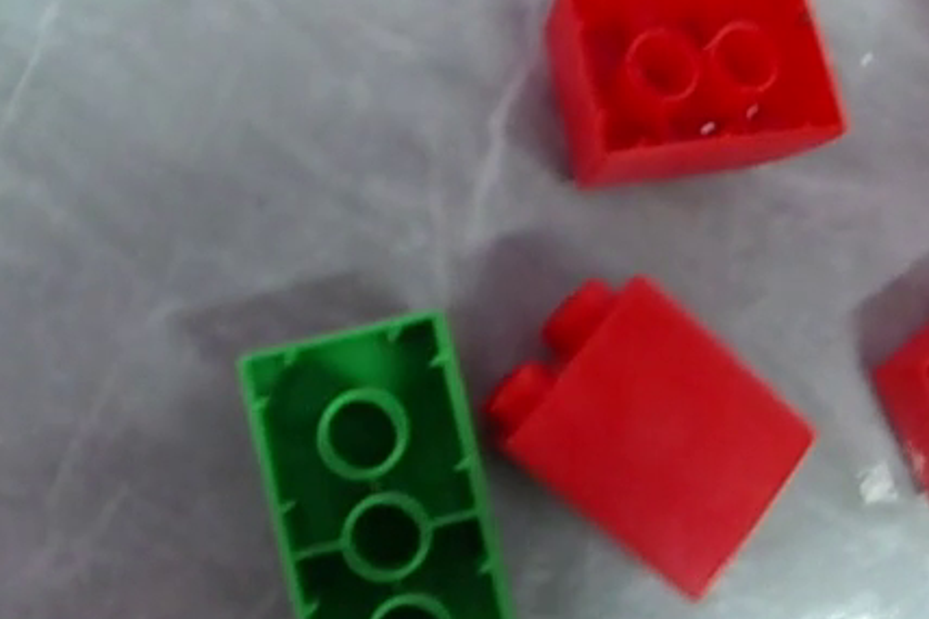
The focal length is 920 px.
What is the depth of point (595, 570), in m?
0.151
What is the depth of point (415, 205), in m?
0.162
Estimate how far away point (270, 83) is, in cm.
16.7
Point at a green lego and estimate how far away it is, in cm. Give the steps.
Position in the image: (359, 413)
Endpoints: (283, 557), (486, 509)
Span in pixels = √((486 - 283)² + (557 - 509)²) = 209 px
Real span ≈ 3.1 cm
Depth = focal length · real span / span in pixels = 920 · 3.1 / 209 = 13.6 cm
